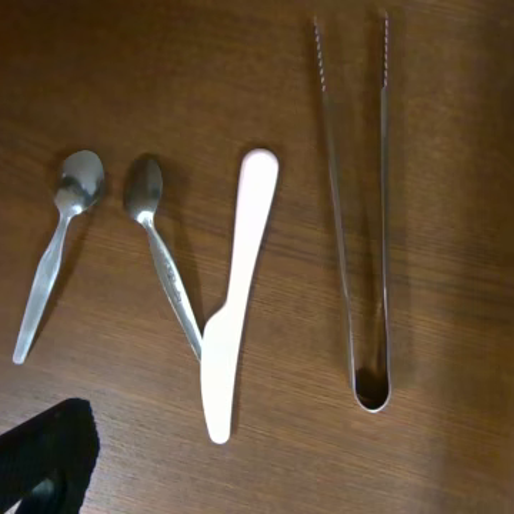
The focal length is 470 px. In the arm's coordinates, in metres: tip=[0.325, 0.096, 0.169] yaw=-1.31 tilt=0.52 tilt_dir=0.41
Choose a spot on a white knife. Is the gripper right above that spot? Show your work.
White knife: at (223, 329)
Going straight down, the gripper lands at: (342, 333)
Error right in the picture ~ -0.070 m
Error up in the picture ~ 0.001 m
Picture right, in the arm's axes = (cos(yaw), sin(yaw)) = (cos(-1.31), sin(-1.31)) = (0.258, -0.966)
Picture up, in the arm's axes = (-sin(yaw), cos(yaw)) = (0.966, 0.258)
Move = error right * picture right + error up * picture up = -0.070 * (0.258, -0.966) + 0.001 * (0.966, 0.258) = (-0.017, 0.068) m
New position = tip + move = (0.325, 0.096) + (-0.017, 0.068) = (0.308, 0.164) m
Distance to move = sqrt((-0.017)**2 + 0.068**2) = 0.070 m
Lined up (within 0.02 m)? 0.070 >= 0.02, so no
